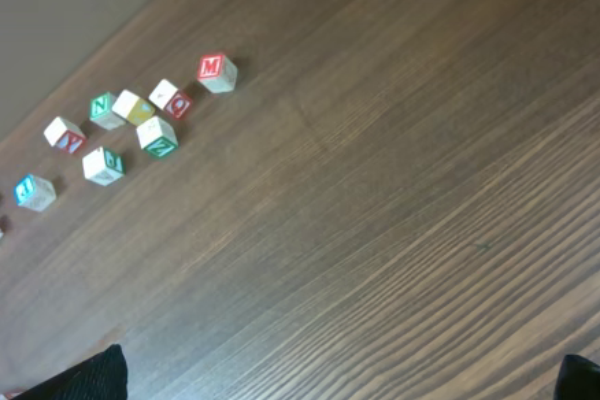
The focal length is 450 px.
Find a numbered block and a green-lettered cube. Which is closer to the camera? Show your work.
Numbered block: at (218, 71), depth ≈ 49.4 cm
Green-lettered cube: at (103, 117), depth ≈ 54.5 cm
Comparison: 49.4 < 54.5
Answer: numbered block
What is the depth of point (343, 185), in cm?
43.1
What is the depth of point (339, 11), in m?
0.498
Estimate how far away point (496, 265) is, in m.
0.363
